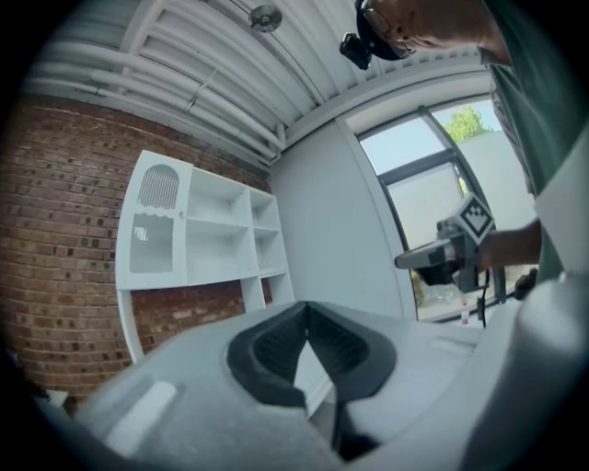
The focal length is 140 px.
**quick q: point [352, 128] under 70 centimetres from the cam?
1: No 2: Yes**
1

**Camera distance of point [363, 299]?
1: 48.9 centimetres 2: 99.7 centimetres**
2

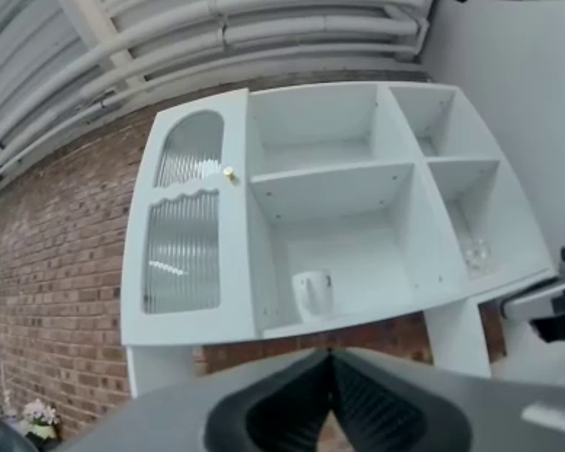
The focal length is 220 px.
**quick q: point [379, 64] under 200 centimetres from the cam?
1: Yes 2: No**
1

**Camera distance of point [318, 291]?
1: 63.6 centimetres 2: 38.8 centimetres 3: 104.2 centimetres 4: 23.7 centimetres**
2

